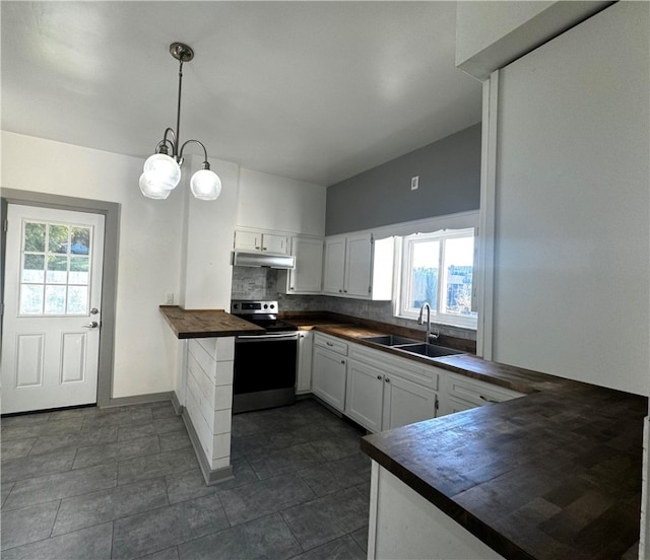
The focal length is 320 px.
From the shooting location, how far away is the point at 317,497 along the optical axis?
2.06 metres

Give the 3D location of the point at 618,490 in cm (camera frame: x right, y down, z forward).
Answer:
(71, 51, 77)

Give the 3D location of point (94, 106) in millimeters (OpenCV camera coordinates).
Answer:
(-1722, -1304, 2387)

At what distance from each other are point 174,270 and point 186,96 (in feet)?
6.45

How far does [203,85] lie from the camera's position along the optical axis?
207 centimetres

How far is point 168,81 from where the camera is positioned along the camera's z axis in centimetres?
205

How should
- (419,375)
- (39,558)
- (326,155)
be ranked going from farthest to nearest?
(326,155), (419,375), (39,558)

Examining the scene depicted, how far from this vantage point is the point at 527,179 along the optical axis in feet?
2.43

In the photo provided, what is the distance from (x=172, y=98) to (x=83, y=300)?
228cm

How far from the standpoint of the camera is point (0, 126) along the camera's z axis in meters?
2.77

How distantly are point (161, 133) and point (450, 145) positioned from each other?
252 cm

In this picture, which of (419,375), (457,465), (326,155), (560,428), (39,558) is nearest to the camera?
(457,465)

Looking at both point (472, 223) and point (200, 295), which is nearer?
point (472, 223)

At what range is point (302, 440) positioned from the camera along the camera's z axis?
277cm

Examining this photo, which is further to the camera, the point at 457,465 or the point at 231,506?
the point at 231,506

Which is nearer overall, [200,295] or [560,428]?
[560,428]

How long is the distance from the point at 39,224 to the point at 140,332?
4.57 ft

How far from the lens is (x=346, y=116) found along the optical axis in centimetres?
241

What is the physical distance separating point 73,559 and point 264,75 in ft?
9.09

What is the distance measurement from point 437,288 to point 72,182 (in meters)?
3.70

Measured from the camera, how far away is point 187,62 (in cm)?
185

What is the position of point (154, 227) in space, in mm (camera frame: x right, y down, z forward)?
(-1869, -575, 3502)

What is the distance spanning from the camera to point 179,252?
3625 millimetres
